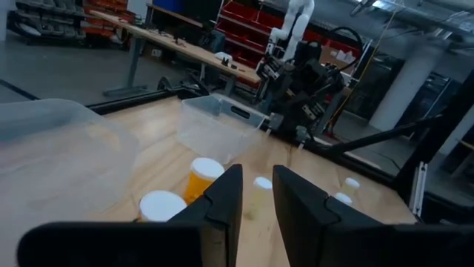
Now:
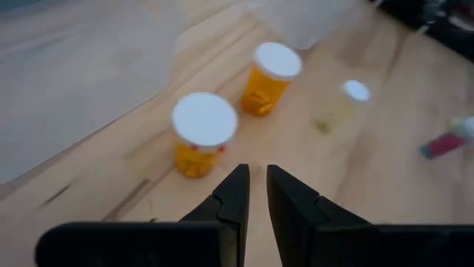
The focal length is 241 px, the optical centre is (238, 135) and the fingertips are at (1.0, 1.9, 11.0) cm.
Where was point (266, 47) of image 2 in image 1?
[198, 159]
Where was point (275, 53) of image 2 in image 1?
[206, 162]
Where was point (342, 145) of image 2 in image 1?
[266, 228]
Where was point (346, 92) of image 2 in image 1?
[257, 184]
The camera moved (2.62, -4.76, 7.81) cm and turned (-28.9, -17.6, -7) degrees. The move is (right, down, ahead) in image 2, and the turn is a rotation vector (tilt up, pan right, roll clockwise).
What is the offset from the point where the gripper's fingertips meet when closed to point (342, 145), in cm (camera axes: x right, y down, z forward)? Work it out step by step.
Same point in image 1: (266, 228)
Lens distortion: small
Without the rotation = (266, 228) rotated by (28.9, 17.6, 7) degrees = (339, 111)
Disparity in y = 111 − 145 = -34 px
Pixels from centre = 111 − 135 = -24 px
Depth = (focal length × move down − pixels from centre × move ahead) / disparity = (241 × (-4.76) − (-24) × 7.81) / (-34) = (-1147.16 − (-187.44)) / (-34) = -959.72 / (-34) = 28.2 cm
Right of the camera = (x − centre x) × depth / focal length = (342 − 238) × 28.2 / 241 = 12.2 cm
Down from the camera = (y − centre y) × depth / focal length = (145 − 135) × 28.2 / 241 = 1.2 cm
From the fingertips = (right, down, depth) − fingertips = (12.2, 1.2, 28.2) − (1.0, 1.9, 11.0) = (11.2, -0.7, 17.2) cm
Would closing now pinch that exact spot? no
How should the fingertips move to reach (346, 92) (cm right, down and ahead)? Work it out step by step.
Same point in image 1: (257, 184)
Lens distortion: small
Without the rotation = (257, 184) rotated by (28.9, 17.6, 7) degrees = (340, 65)
Disparity in y = 65 − 92 = -27 px
Pixels from centre = 65 − 135 = -70 px
Depth = (focal length × move down − pixels from centre × move ahead) / disparity = (241 × (-4.76) − (-70) × 7.81) / (-27) = (-1147.16 − (-546.7)) / (-27) = -600.46 / (-27) = 22.2 cm
Right of the camera ≈ 10.1 cm
Down from the camera ≈ -4.1 cm
From the fingertips = (right, down, depth) − fingertips = (10.1, -4.1, 22.2) − (1.0, 1.9, 11.0) = (9.1, -6.0, 11.2) cm
Would closing now pinch that exact spot? no
